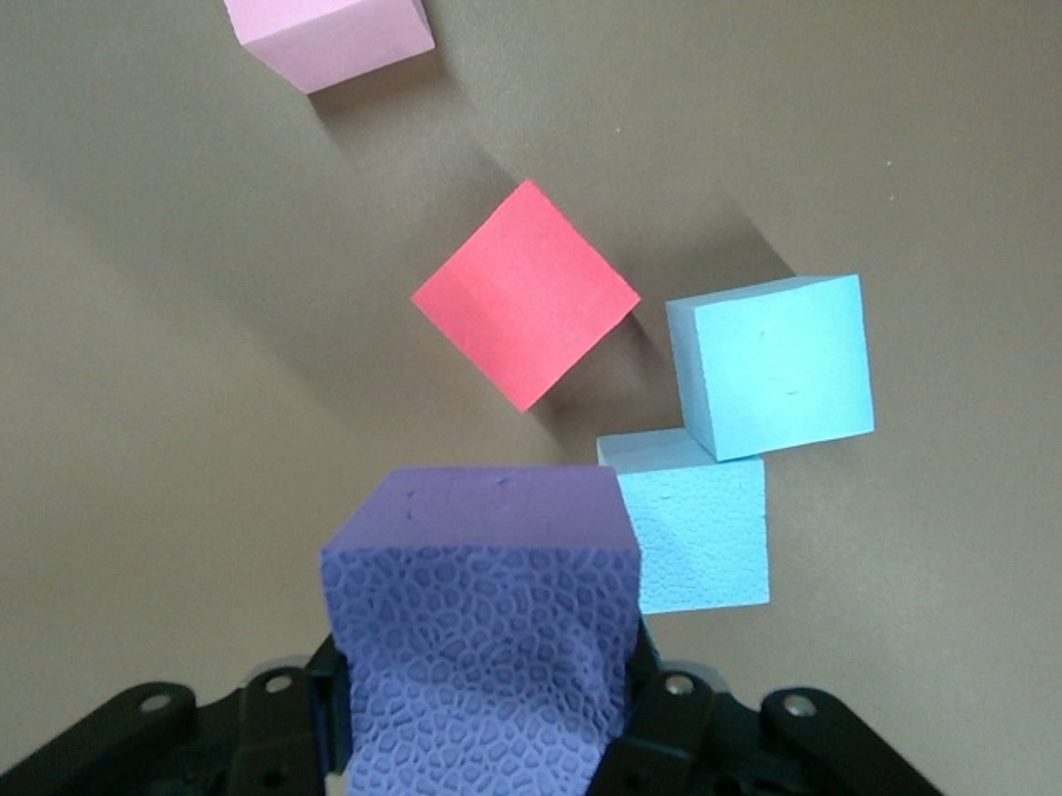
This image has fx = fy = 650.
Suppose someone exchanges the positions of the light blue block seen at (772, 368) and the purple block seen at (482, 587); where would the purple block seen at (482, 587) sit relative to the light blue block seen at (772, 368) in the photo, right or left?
Right
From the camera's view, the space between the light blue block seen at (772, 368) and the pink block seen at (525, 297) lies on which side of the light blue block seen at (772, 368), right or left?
Left
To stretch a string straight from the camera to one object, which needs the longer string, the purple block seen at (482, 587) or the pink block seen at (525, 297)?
The pink block
